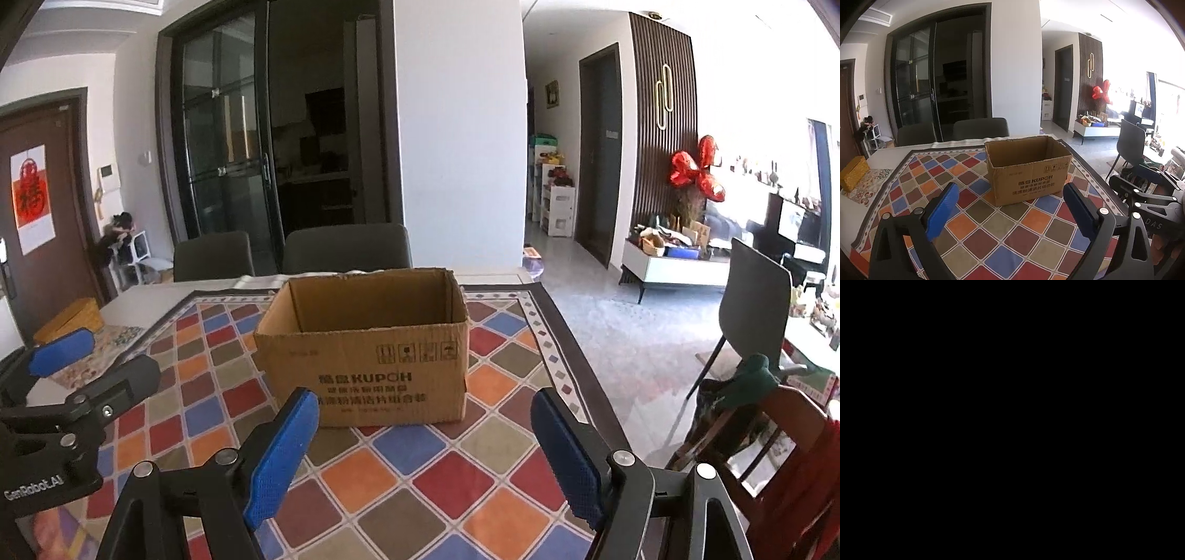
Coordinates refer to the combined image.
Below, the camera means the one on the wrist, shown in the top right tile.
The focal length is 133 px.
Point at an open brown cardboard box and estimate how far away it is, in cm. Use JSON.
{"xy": [1029, 178], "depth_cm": 33.9}
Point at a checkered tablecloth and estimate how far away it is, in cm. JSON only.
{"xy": [991, 228], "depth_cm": 30.1}
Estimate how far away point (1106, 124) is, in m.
2.234
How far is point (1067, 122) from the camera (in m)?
2.964
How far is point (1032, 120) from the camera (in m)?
1.623
